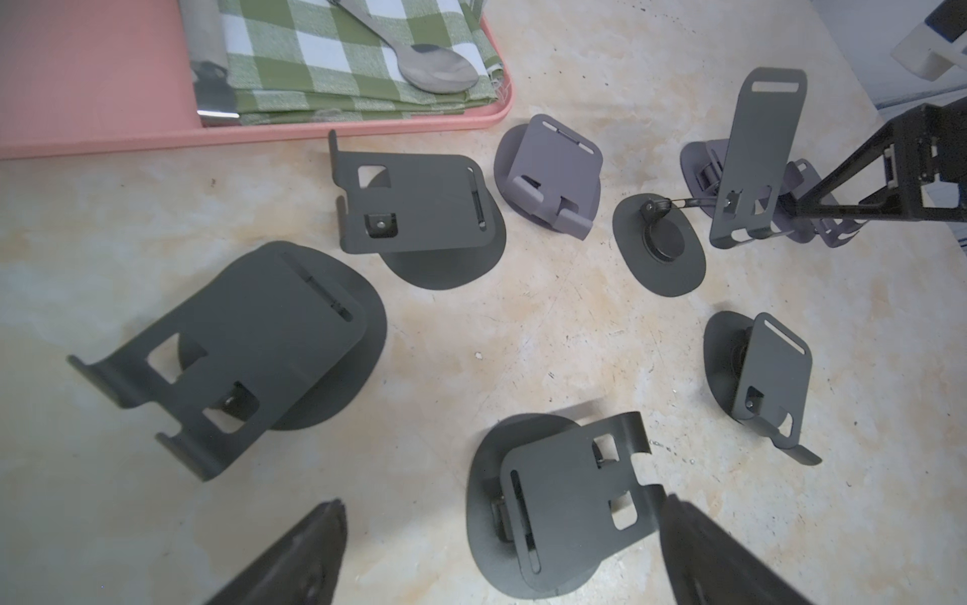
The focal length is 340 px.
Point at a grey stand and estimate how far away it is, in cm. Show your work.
Pixel: (273, 328)
Endpoints: (200, 290), (278, 423)
Apparent size = sqrt((278 - 200)**2 + (423 - 290)**2) = 154 px
True size ~ 6.1 cm
Depth = focal length * true size / apparent size = 340 * 6.1 / 154 = 13.5 cm
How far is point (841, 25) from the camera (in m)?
0.511
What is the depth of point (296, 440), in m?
0.149
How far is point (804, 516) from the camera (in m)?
0.230
